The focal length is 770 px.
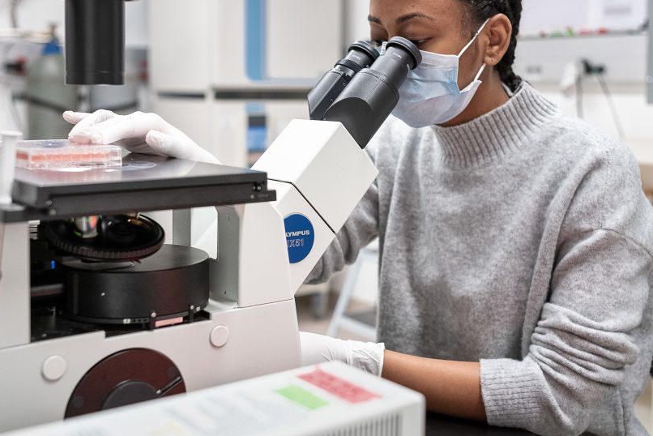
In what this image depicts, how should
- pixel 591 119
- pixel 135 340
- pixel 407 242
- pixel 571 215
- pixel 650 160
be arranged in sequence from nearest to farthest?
pixel 135 340, pixel 571 215, pixel 407 242, pixel 650 160, pixel 591 119

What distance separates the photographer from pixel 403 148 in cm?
131

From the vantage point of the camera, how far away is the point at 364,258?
9.01 feet

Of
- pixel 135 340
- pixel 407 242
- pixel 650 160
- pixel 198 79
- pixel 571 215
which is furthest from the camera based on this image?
pixel 198 79

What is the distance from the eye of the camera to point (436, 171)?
1.23 m

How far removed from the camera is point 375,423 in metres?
0.58

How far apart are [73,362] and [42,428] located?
85 millimetres

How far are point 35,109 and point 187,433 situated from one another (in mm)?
2724

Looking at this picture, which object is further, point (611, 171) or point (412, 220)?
point (412, 220)

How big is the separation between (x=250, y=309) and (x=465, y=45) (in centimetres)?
57

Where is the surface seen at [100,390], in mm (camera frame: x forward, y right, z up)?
(654, -189, -144)

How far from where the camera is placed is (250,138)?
309 cm

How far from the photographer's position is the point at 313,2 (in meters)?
3.17

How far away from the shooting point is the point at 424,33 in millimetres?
1072

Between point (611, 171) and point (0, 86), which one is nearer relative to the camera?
point (611, 171)

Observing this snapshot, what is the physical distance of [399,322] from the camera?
1234mm

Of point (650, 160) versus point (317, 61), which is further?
point (317, 61)

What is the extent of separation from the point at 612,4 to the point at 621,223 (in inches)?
65.6

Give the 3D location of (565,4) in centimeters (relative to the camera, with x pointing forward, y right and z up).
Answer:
(255, 80, 72)

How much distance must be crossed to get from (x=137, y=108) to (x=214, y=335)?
2.94 metres

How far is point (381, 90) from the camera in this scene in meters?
0.88

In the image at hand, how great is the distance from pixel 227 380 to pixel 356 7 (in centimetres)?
291

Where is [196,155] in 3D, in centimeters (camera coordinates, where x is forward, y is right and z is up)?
(85, -14, 7)
